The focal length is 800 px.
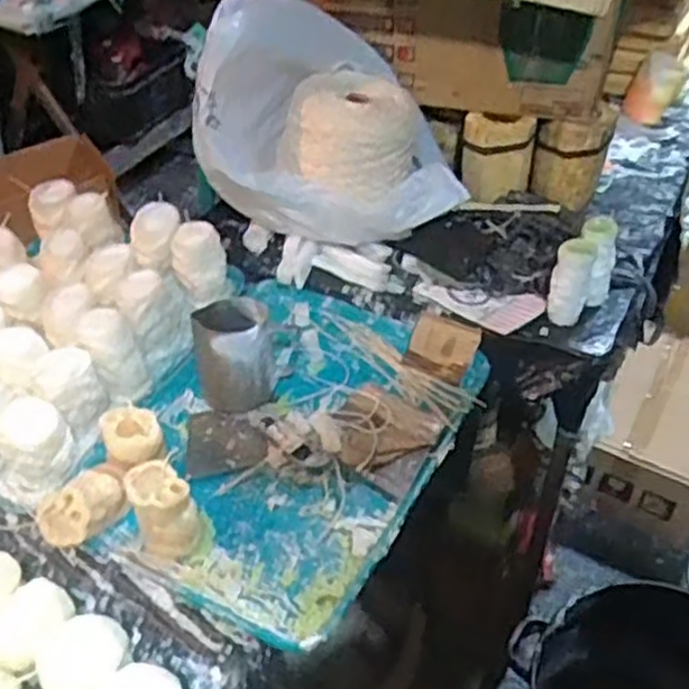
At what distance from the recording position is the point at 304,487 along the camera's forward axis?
33.72 inches

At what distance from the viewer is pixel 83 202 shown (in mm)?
1077

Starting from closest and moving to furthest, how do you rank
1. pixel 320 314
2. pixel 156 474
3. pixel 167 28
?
pixel 156 474 → pixel 320 314 → pixel 167 28

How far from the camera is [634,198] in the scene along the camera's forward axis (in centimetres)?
116.6

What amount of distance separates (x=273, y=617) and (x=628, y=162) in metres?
0.870

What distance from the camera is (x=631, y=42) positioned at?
1281 mm

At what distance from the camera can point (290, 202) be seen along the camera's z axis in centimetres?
98.6

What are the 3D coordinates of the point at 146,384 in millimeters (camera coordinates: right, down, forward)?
(-236, 48, 949)

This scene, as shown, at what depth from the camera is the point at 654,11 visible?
49.99 inches

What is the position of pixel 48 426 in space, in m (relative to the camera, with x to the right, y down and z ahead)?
(-0.310, 0.087, 0.833)

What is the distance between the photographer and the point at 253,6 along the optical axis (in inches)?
36.62

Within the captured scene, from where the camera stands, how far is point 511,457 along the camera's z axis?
1372mm

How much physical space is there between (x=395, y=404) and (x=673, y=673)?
61.5 centimetres

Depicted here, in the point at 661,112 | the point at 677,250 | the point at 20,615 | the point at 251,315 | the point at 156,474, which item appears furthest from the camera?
the point at 677,250

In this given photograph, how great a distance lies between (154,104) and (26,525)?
1685 millimetres

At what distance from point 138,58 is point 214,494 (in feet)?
5.786

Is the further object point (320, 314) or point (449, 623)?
point (449, 623)

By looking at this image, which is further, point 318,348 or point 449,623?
point 449,623

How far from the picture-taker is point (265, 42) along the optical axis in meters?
0.963

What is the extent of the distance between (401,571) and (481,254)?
2.010 feet

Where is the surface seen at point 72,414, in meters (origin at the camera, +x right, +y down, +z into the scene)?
(-0.298, 0.077, 0.871)

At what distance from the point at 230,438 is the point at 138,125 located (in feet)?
5.167

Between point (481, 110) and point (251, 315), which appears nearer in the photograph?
point (251, 315)
